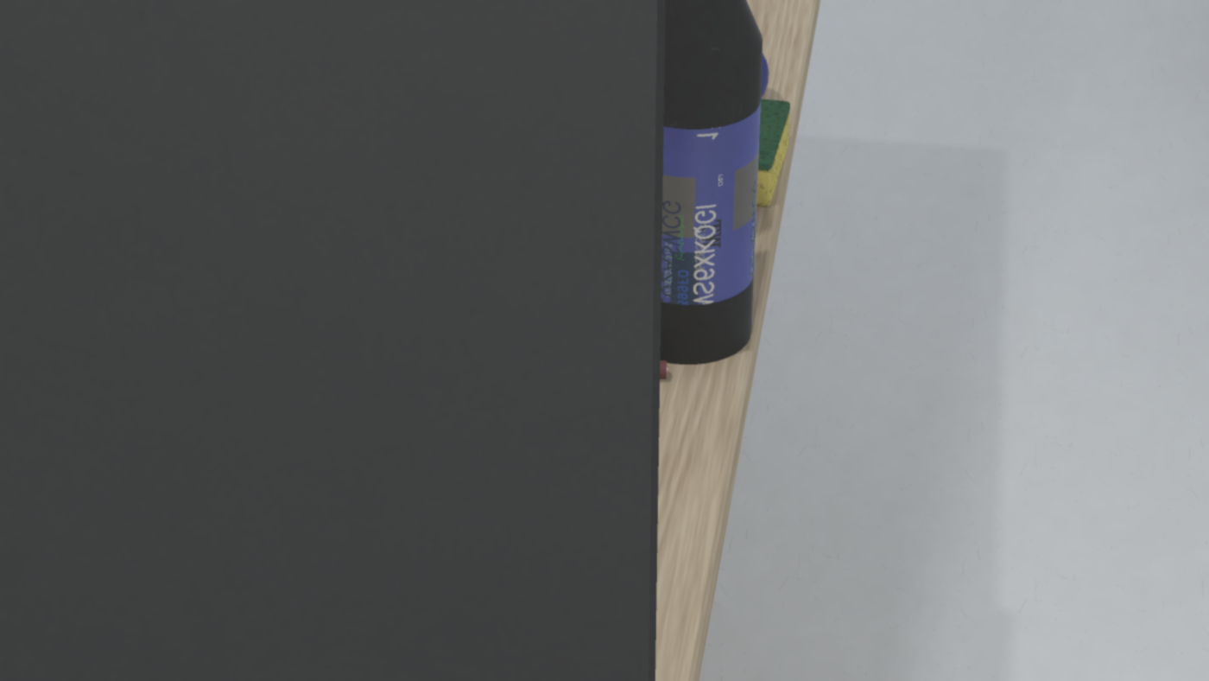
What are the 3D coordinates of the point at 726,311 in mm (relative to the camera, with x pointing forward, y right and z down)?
(1369, 69, -16)

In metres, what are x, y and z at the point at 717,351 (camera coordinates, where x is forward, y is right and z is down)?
(1.380, 0.064, 0.006)

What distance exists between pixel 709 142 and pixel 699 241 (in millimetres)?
61

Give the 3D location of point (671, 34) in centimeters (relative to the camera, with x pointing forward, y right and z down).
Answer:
(128.1, 3.5, -16.2)

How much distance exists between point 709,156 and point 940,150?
5.354ft

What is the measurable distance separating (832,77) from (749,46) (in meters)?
1.798

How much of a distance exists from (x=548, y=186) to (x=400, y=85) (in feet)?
0.177

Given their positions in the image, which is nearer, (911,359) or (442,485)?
(442,485)

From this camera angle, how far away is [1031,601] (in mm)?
2165

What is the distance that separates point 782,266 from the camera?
8.750 ft

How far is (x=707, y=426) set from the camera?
4.355 feet

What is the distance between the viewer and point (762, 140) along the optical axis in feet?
5.069

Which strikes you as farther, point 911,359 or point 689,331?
point 911,359

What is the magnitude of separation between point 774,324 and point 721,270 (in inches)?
47.92

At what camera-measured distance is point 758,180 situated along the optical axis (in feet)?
5.009

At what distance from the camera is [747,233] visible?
1355mm

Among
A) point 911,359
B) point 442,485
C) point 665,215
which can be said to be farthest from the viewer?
point 911,359

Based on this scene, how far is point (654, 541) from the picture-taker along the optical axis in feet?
2.657

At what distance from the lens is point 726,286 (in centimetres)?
136.0

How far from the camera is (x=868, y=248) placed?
8.862 feet

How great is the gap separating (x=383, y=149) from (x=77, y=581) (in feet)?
0.700

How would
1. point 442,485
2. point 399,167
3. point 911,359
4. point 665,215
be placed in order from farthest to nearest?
point 911,359 > point 665,215 > point 442,485 > point 399,167

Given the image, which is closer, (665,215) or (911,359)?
(665,215)
